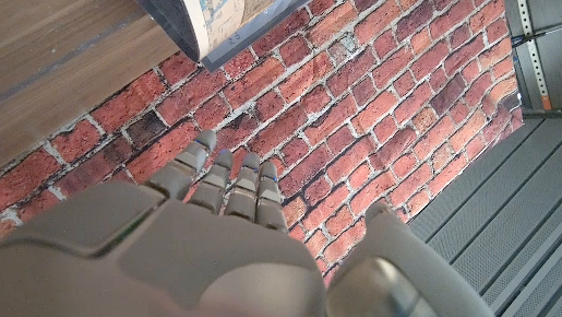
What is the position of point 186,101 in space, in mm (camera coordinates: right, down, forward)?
(-246, -137, 615)

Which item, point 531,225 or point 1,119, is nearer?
point 1,119

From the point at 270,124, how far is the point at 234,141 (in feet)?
0.372

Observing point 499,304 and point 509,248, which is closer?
point 499,304

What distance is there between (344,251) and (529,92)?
2297mm

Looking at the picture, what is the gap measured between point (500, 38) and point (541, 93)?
1.550m

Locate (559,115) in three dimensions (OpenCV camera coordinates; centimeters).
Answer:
(214.0, -30.8, 193.4)

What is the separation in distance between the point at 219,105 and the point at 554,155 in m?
2.288

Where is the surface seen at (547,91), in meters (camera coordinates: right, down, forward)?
(2.040, -0.477, 1.923)

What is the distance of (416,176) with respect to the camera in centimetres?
86.0

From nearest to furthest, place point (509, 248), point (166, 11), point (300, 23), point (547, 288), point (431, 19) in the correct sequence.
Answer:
point (166, 11)
point (300, 23)
point (431, 19)
point (547, 288)
point (509, 248)

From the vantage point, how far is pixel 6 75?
0.888 ft

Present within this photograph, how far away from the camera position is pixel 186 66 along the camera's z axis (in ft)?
1.976

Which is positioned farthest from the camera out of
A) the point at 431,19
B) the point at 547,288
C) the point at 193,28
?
the point at 547,288

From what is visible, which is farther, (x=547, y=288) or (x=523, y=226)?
(x=523, y=226)

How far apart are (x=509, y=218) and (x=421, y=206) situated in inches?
45.04

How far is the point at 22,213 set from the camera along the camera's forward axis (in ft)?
1.735

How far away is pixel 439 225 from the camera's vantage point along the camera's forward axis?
1751 millimetres

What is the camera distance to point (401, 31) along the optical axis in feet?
2.661

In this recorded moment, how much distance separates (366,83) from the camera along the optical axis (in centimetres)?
77.8

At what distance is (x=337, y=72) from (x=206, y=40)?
55.6 cm

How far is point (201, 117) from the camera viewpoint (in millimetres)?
636

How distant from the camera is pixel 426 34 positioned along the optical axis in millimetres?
851
